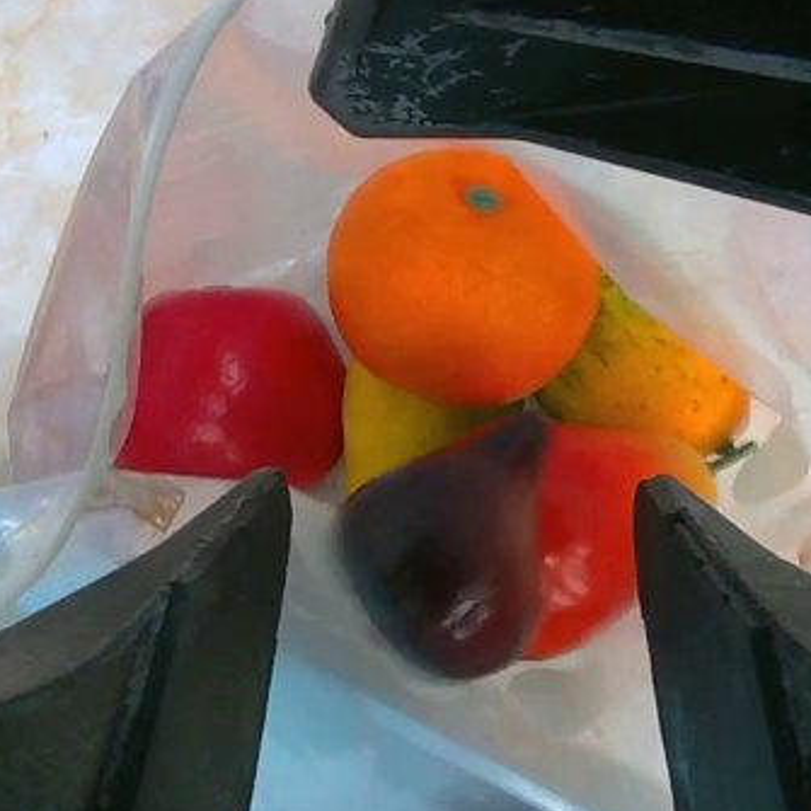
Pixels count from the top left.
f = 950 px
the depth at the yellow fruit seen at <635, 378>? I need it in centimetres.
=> roughly 26.6 cm
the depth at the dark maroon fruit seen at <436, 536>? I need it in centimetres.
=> roughly 19.2 cm
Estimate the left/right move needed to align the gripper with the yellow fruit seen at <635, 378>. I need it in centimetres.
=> right: 4.8 cm
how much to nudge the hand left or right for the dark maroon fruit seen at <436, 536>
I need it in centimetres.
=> left: 0.5 cm
